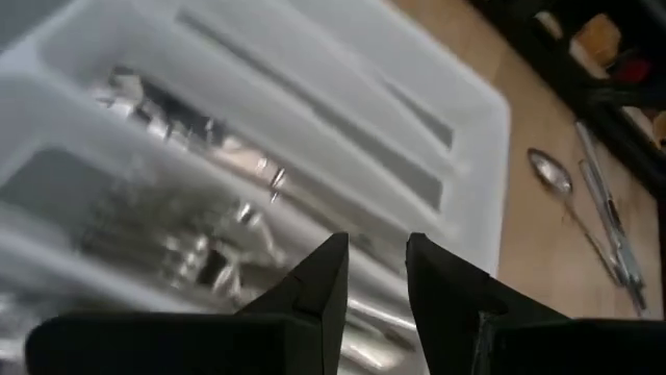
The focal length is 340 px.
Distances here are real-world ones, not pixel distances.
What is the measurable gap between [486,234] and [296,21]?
0.624 ft

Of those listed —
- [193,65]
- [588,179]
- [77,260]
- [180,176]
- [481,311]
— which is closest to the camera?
[481,311]

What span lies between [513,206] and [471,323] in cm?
30.2

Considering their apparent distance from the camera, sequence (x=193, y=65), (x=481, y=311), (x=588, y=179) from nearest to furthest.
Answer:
(x=481, y=311) < (x=193, y=65) < (x=588, y=179)

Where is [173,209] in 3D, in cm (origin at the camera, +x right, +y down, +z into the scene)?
(-7.4, 0.8, 15.2)

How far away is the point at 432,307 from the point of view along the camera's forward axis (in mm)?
81

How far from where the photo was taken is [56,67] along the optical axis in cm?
14.7

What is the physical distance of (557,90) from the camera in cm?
44.1

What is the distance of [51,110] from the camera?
0.146 meters

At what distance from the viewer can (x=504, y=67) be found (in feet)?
1.332

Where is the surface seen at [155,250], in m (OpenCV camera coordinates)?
(-0.077, 0.025, 0.144)

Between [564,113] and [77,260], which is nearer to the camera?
[77,260]

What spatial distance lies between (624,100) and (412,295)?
0.483m

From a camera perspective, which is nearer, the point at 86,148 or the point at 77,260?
the point at 77,260

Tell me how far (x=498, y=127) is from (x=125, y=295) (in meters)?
0.280

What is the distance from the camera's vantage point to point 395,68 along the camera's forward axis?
0.285 metres

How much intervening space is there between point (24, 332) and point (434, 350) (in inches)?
5.20

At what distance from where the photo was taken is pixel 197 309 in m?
0.138

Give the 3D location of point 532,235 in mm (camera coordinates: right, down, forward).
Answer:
(190, 43, 324)

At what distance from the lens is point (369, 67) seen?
28.8cm

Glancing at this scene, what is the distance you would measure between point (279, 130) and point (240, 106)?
27 millimetres

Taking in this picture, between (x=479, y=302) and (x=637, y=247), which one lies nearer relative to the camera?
(x=479, y=302)

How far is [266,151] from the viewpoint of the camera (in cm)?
21.4
